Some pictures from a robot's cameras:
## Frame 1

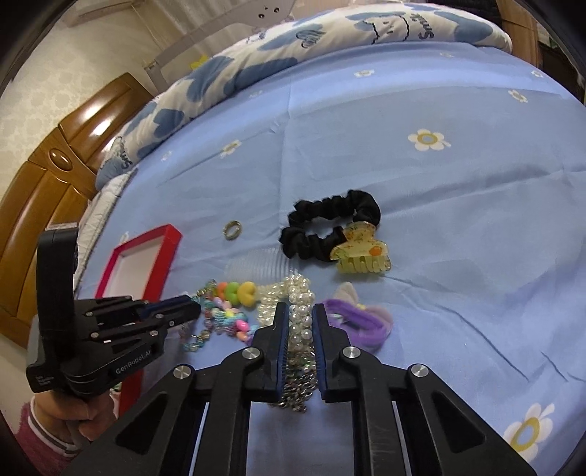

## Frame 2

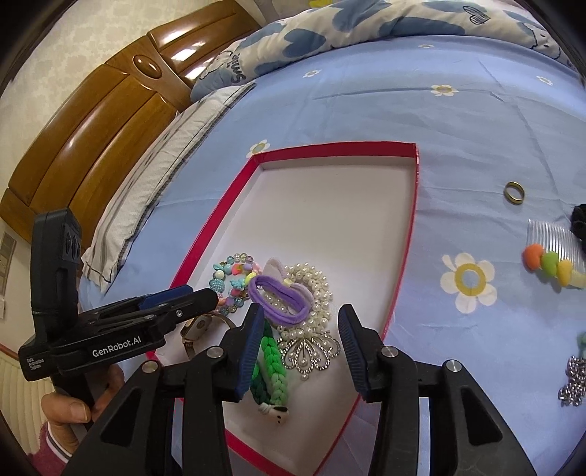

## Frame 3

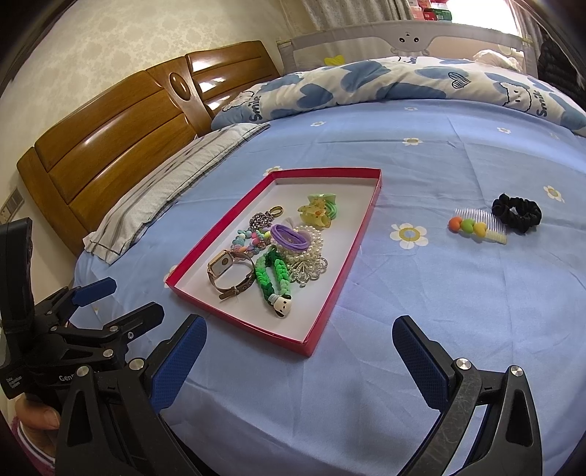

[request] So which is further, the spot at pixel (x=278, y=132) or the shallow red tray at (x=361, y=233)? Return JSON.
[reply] {"estimate": "spot at pixel (x=278, y=132)"}
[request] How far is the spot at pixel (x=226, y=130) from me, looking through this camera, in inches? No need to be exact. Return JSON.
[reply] {"estimate_in": 30}
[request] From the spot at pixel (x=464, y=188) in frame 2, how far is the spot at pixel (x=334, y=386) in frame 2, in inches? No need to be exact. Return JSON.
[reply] {"estimate_in": 8}
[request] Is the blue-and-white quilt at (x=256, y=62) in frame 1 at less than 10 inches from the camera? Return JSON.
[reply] {"estimate": false}
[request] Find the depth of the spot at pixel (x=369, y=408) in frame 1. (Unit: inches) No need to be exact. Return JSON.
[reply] {"estimate_in": 2}
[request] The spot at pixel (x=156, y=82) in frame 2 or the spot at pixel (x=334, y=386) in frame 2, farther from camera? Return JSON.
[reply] {"estimate": "spot at pixel (x=156, y=82) in frame 2"}
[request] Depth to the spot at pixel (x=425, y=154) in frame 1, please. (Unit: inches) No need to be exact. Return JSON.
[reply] {"estimate_in": 8}
